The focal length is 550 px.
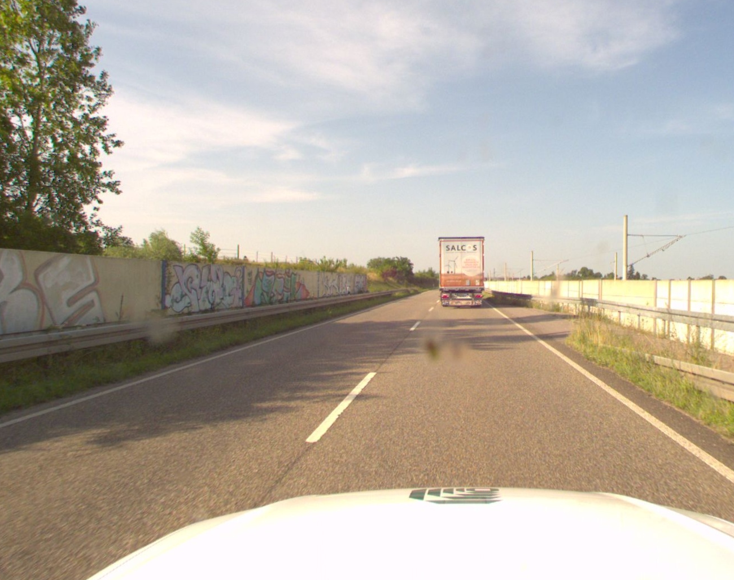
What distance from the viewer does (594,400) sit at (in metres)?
6.60

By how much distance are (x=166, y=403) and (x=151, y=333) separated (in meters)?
4.63

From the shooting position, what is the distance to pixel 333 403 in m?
6.99

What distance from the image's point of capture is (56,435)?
6.14 m

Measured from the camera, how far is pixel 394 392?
7.57 meters

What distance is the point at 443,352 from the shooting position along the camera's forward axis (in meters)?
11.3

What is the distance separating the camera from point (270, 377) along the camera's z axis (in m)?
9.13

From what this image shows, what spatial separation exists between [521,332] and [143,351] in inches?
369

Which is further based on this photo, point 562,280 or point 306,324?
point 562,280

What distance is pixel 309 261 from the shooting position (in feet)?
159

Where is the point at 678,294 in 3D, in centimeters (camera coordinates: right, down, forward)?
(1607, 24, 2602)

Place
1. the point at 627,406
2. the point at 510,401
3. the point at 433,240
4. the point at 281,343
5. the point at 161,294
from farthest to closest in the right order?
the point at 433,240 > the point at 161,294 > the point at 281,343 > the point at 510,401 > the point at 627,406

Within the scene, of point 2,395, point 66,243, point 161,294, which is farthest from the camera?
point 66,243

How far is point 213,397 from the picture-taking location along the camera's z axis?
303 inches

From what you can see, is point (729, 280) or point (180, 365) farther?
point (729, 280)

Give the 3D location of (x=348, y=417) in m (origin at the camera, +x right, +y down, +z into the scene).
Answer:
(-0.15, 1.41, 6.28)

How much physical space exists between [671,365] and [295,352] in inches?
303

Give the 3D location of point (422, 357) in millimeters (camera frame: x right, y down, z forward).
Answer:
(1181, 1322, 10916)

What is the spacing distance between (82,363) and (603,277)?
31.8 metres

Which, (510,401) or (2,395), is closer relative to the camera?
(510,401)

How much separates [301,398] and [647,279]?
28866 mm

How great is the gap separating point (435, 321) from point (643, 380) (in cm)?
1297

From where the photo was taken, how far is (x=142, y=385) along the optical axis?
28.9 feet
